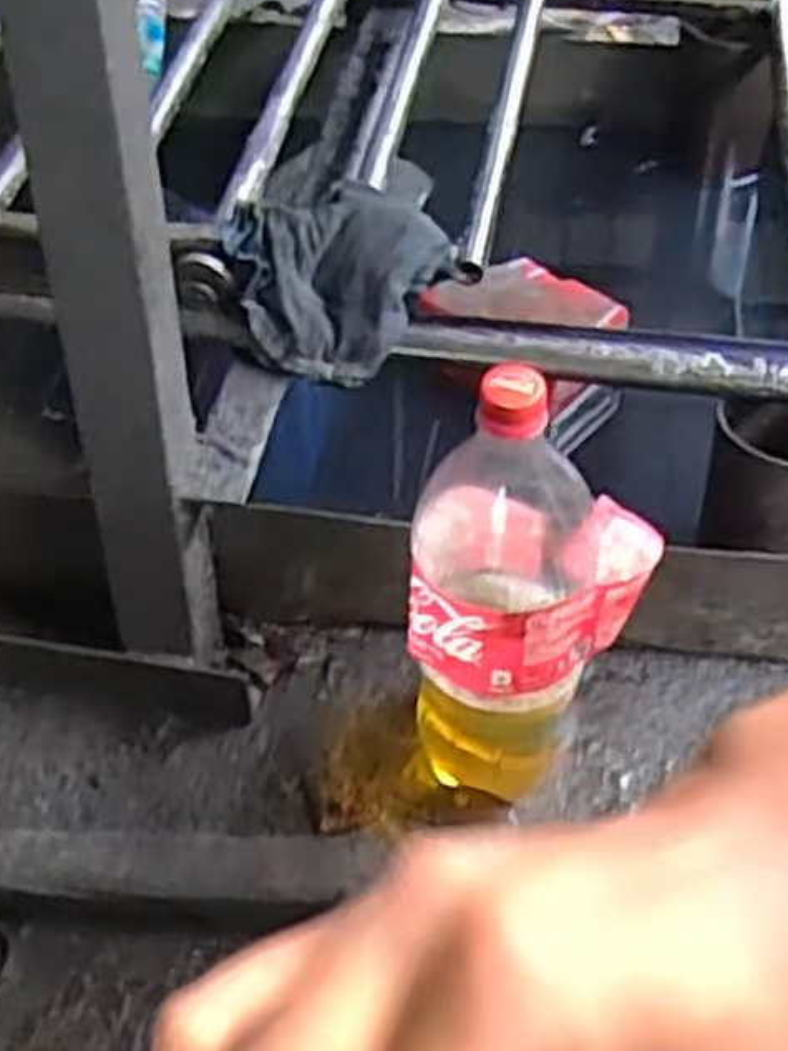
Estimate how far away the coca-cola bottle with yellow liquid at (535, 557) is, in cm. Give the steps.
Edge pixels: (518, 364), (500, 804)
Actual span ~ 23.6 cm
Span in the image = sqrt((518 - 500)**2 + (804 - 364)**2) = 440 px
Focal length ~ 1250 px
Depth = focal length * actual span / span in the image = 1250 * 23.6 / 440 = 67.0 cm
